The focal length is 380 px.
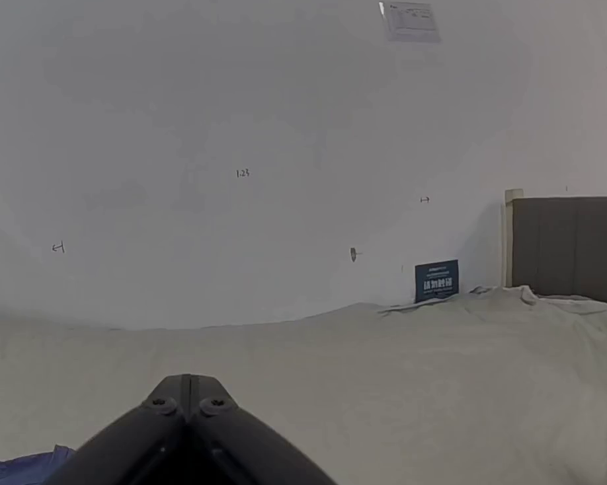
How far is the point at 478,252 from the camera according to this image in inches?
51.88

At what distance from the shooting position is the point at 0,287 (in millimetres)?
1026

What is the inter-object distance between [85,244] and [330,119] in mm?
903

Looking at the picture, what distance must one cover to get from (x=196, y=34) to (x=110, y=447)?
128.3cm

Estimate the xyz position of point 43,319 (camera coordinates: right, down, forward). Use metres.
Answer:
(-0.881, 0.291, 1.066)

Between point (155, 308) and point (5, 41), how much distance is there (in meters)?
1.163

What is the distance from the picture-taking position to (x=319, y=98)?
1.169m

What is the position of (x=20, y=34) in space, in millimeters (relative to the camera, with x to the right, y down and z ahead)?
(-991, -783, 946)

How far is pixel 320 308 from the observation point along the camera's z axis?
4.022 ft

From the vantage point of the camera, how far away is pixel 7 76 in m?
0.957

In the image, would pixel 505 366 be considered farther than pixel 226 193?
No

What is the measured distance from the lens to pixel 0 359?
68.1 cm

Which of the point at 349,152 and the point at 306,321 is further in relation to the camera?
the point at 349,152

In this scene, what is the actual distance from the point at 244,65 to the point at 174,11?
0.319m

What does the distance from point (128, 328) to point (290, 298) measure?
0.542 metres

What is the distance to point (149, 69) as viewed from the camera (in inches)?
41.77

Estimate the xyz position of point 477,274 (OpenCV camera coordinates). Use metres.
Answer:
(0.651, 0.122, 1.325)

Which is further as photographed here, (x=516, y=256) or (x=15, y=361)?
(x=516, y=256)

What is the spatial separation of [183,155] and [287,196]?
35.4 cm

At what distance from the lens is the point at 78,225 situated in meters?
1.065

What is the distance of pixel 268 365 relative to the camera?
2.627ft
